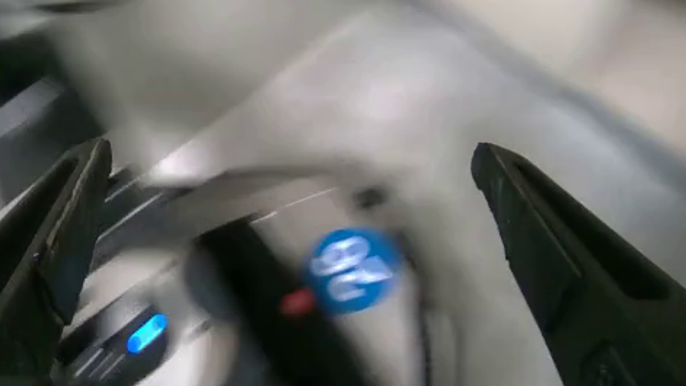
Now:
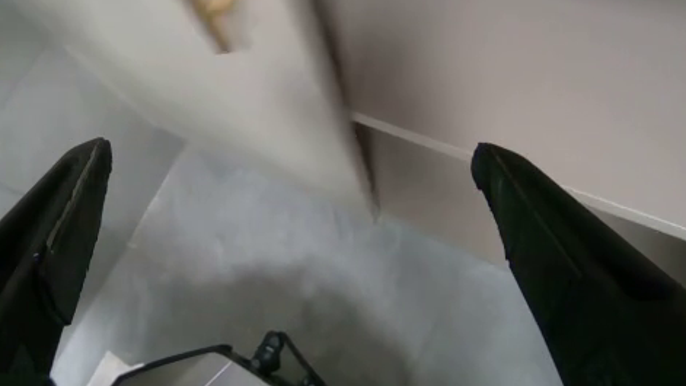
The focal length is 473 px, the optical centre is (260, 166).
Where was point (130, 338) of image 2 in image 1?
[238, 156]
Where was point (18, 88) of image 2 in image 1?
out of view
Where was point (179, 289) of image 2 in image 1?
[298, 132]
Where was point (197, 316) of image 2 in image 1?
[307, 158]
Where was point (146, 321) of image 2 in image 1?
[258, 147]
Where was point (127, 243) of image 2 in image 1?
[264, 81]
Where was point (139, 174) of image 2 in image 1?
[304, 20]
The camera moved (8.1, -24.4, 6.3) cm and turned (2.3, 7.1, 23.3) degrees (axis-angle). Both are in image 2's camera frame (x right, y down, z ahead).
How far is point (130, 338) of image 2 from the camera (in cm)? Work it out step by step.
Same point in image 1: (238, 156)
Lens distortion: small
Corrected for the turn = (238, 156) rotated by (-2.3, -7.1, -23.3) degrees = (182, 196)
Parallax in y = 196 - 338 = -142 px
Pixels from centre = 196 - 166 = 30 px
Depth = (focal length · move down - pixels from centre · move ahead) / parallax = (473 · (-24.4) - 30 · 6.3) / (-142) = (-11541.2 - 189) / (-142) = -11730.2 / (-142) = 82.6 cm
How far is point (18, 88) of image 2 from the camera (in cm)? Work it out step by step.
Same point in image 1: out of view, so can't triangulate
Depth by eye ≈ 58.9 cm
